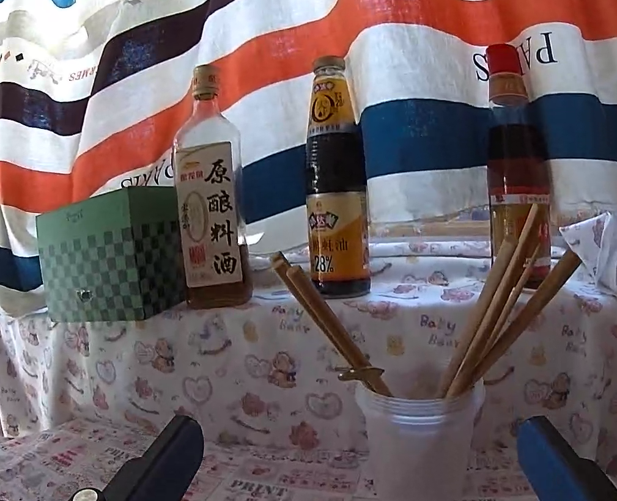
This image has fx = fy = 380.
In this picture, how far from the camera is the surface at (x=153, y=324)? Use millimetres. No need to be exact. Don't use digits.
Three hundred sixty-nine millimetres.

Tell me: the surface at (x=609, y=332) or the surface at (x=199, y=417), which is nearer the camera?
The surface at (x=609, y=332).

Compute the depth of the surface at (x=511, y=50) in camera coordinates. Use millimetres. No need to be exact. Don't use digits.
Three hundred ten millimetres.

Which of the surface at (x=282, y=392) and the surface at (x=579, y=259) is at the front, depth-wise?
The surface at (x=579, y=259).

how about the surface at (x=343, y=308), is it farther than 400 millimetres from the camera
No.

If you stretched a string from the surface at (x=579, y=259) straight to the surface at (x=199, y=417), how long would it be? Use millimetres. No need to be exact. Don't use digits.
Three hundred seventy-three millimetres.

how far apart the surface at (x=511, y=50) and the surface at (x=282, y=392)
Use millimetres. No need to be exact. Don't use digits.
Four hundred twenty-one millimetres.

